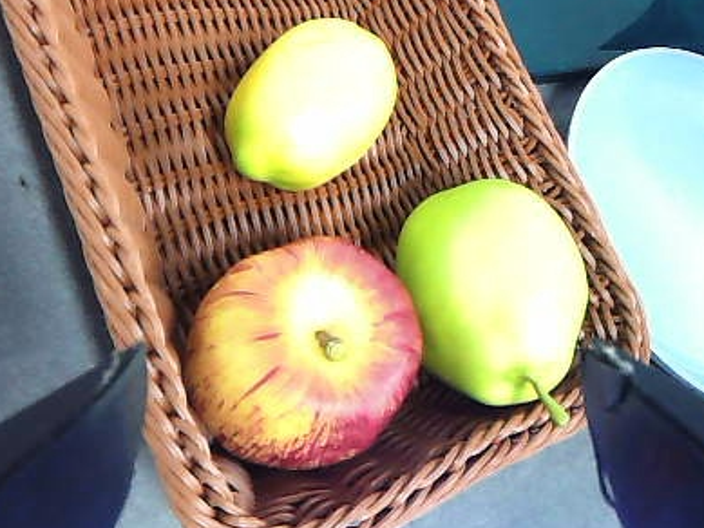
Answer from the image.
### Ignoring left-right and up-down, how far ahead of the fingers along the gripper's pointing direction is the lemon at (313, 102), in millimetres?
About 177 millimeters.

### Ignoring left-right and up-down, how far ahead of the fingers along the gripper's pointing direction is the basket at (49, 40), in millimetres?
About 148 millimeters.

### Ignoring left-right and up-down, how far ahead of the fingers along the gripper's pointing direction is the red apple at (303, 351), in millimetres?
About 96 millimeters.

### Ignoring left-right and up-down, how far ahead of the fingers along the gripper's pointing direction is the green pear at (494, 284), in millimetres?
About 137 millimeters.

### In camera terms, does the TCP go up or down to point at the basket at (49, 40)?
Up.

### Tell me if the tool tip is pointed at the green pear at (494, 284) with no more than 50 millimeters of miss. Answer yes or no.
No.

### What's the horizontal offset of the red apple at (303, 351) from the tool tip in this view, in millimetres?
19 millimeters left.

### How far should the fingers shift up or down, in the wrist frame, to be in line with the lemon at (313, 102), in millimetres?
2 millimeters up.

